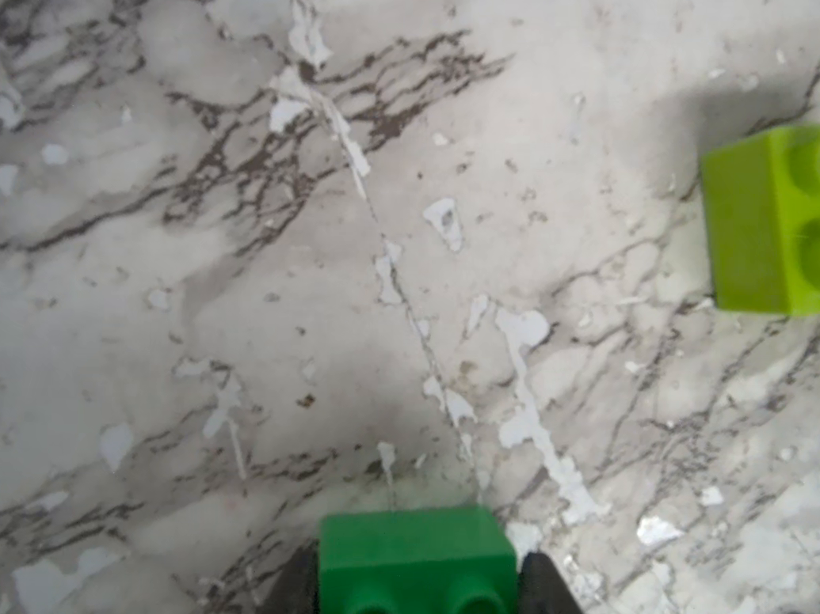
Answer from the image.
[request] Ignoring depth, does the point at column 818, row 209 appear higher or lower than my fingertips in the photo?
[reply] higher
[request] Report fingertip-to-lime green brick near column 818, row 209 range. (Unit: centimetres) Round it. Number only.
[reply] 10
